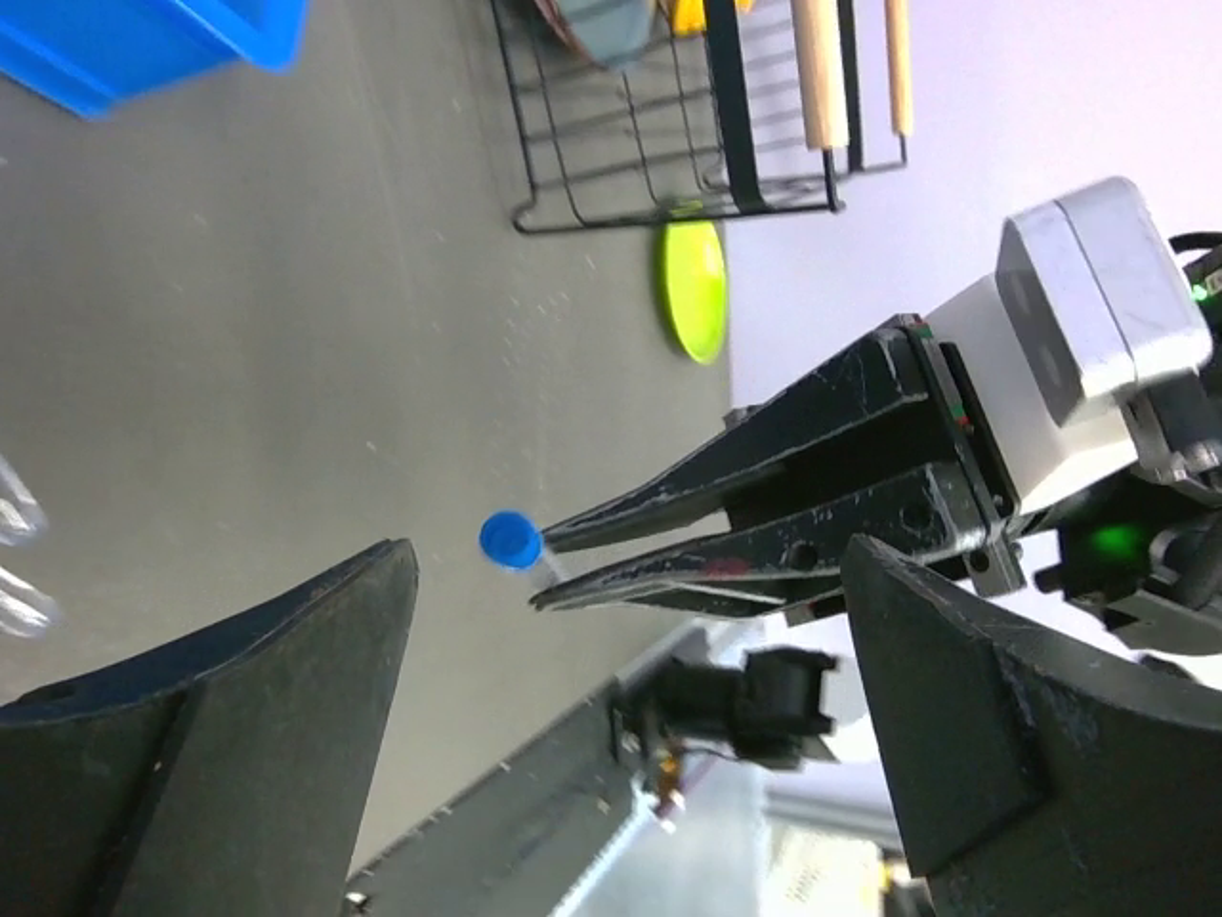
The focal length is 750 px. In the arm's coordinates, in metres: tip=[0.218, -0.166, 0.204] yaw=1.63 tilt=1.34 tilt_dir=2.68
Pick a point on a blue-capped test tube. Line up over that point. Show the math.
Blue-capped test tube: pixel (510, 539)
Where the gripper would land: (76, 557)
Error right in the image ≈ 0.010 m
Error up in the image ≈ 0.003 m
Image right, in the arm's axes = (cos(yaw), sin(yaw)) = (cos(1.63), sin(1.63)) = (-0.059, 0.998)
Image up, in the arm's axes = (-sin(yaw), cos(yaw)) = (-0.998, -0.059)
Move = error right * image right + error up * image up = 0.010 * (-0.059, 0.998) + 0.003 * (-0.998, -0.059) = (-0.004, 0.010) m
Target = tip + move = (0.218, -0.166) + (-0.004, 0.010) = (0.214, -0.156) m
Length of the move = sqrt((-0.004)^2 + 0.010^2) = 0.011 m
Already lined up (within 0.02 m)? 0.011 < 0.02, so yes
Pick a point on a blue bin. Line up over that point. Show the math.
Blue bin: pixel (90, 56)
Where the gripper would land: (76, 557)
Error right in the image ≈ -0.028 m
Error up in the image ≈ 0.141 m
Image right, in the arm's axes = (cos(yaw), sin(yaw)) = (cos(1.63), sin(1.63)) = (-0.059, 0.998)
Image up, in the arm's axes = (-sin(yaw), cos(yaw)) = (-0.998, -0.059)
Move = error right * image right + error up * image up = -0.028 * (-0.059, 0.998) + 0.141 * (-0.998, -0.059) = (-0.139, -0.036) m
Target = tip + move = (0.218, -0.166) + (-0.139, -0.036) = (0.079, -0.202) m
Length of the move = sqrt((-0.139)^2 + (-0.036)^2) = 0.144 m
Already lined up (within 0.02 m)? 0.144 >= 0.02, so no
